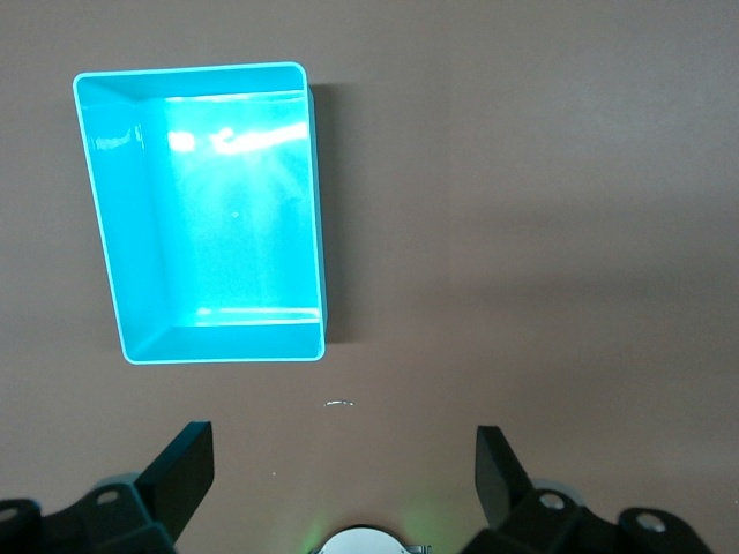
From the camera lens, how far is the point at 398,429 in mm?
655

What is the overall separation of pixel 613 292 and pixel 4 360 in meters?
0.863

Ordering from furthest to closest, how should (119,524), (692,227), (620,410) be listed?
(620,410)
(692,227)
(119,524)

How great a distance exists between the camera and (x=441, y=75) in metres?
0.534

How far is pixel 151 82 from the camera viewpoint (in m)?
0.480

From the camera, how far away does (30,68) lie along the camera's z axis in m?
0.543

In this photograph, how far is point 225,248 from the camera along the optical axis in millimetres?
594

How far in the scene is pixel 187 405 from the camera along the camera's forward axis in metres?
0.653

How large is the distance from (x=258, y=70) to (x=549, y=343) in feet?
1.629

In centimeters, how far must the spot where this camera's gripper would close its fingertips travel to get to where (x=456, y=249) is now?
45.1

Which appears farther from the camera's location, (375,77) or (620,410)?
(620,410)

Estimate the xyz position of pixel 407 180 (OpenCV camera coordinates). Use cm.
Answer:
(4.3, -12.8, 56.6)

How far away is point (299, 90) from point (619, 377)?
1.894 feet

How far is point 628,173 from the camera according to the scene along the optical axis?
1.829 feet

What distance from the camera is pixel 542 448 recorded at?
657 millimetres

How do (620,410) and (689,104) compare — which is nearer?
(689,104)

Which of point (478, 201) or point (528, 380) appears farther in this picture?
point (528, 380)

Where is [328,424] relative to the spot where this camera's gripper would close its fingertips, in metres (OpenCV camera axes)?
(-0.055, 0.146, 0.491)

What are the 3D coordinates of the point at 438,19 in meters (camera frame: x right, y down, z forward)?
(0.076, -0.307, 0.519)

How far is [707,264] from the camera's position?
584 mm

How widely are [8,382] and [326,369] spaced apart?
0.468m

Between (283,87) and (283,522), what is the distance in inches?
24.99

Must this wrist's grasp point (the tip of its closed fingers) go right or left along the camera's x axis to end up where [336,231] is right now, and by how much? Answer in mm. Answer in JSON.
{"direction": "left", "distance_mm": 37}

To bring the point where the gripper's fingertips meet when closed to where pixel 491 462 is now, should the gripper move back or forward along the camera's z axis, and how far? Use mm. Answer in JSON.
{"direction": "back", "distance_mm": 35}

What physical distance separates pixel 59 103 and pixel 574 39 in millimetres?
631

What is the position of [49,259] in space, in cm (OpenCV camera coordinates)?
(-44.0, -3.1, 60.2)

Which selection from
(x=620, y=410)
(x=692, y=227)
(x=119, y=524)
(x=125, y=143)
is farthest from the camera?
(x=620, y=410)
